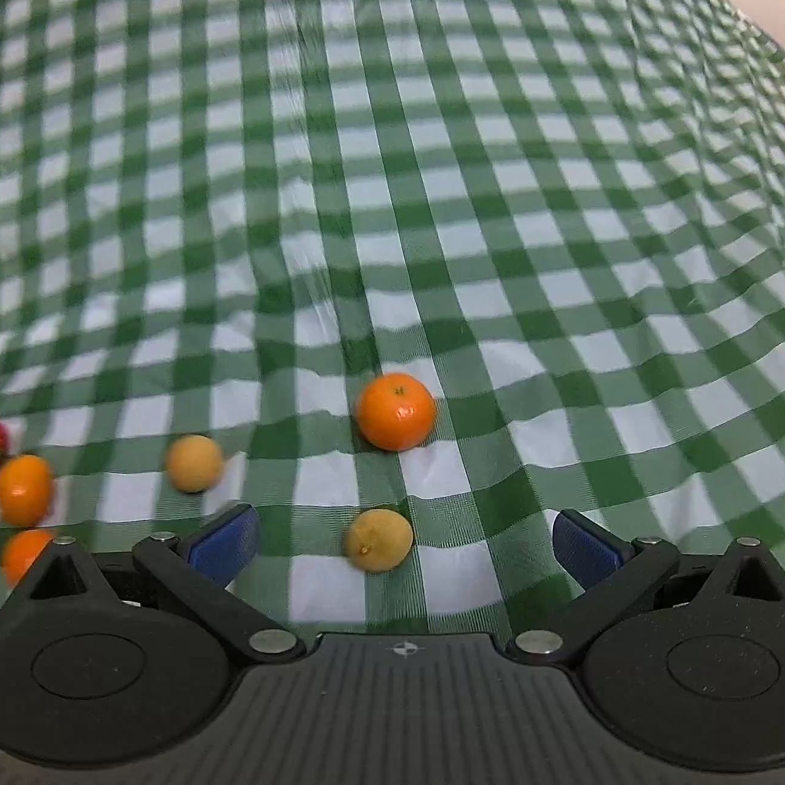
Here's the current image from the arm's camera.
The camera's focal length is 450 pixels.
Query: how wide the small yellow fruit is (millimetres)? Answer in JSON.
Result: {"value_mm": 26}
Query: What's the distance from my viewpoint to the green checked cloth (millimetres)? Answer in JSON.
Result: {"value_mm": 319}
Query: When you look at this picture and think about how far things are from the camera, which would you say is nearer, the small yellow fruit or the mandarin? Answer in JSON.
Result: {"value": "small yellow fruit"}
